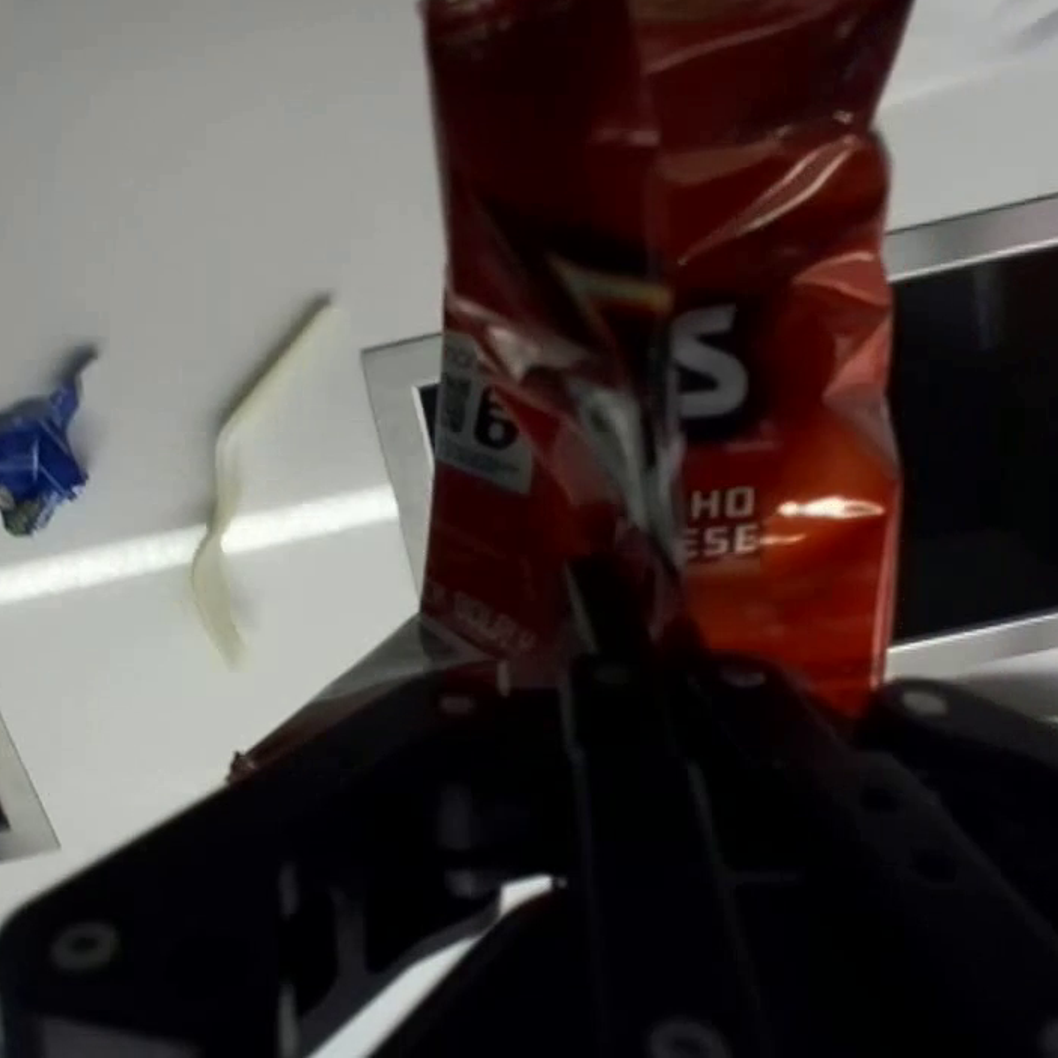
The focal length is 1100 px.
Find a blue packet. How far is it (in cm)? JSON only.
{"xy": [27, 468], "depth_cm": 40.5}
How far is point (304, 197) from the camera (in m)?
0.378
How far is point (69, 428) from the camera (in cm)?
40.9
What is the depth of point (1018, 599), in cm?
44.8
